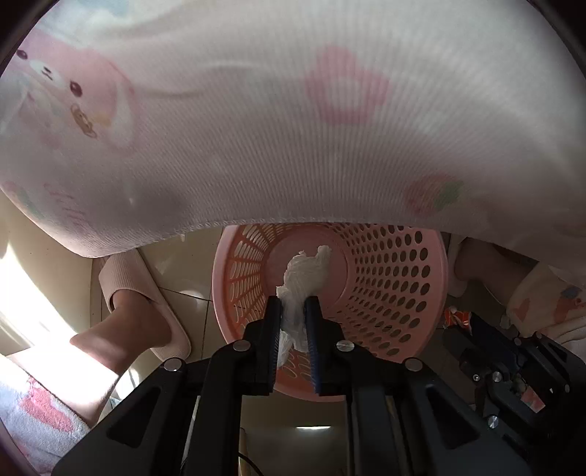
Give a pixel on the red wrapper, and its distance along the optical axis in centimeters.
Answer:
(454, 315), 11.4 centimeters

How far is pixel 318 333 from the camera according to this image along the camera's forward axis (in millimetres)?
89

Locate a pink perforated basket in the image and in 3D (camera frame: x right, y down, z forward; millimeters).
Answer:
(384,293), at (139, 73, 312)

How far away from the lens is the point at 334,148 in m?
0.067

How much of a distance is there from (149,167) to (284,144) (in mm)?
53

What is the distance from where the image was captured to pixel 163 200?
0.288 feet

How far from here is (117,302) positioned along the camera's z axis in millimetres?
284

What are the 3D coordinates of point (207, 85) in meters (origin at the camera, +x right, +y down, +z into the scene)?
(-0.020, -0.039, 0.042)

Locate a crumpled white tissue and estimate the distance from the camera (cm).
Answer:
[306,276], 12.8 cm

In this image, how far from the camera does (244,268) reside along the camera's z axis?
260mm

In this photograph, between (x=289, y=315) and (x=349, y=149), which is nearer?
(x=349, y=149)

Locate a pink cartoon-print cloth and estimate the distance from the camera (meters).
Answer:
(293, 127), 0.059 meters

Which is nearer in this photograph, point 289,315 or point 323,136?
point 323,136

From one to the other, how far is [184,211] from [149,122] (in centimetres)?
5.0

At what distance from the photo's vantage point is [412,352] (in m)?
0.203

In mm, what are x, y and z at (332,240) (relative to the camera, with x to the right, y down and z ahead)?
(75, -7, 416)

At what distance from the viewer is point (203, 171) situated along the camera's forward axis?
0.260 feet

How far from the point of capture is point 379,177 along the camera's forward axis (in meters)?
0.078

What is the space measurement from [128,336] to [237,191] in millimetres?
325

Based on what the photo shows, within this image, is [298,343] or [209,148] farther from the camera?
[298,343]

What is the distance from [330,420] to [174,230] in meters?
0.547
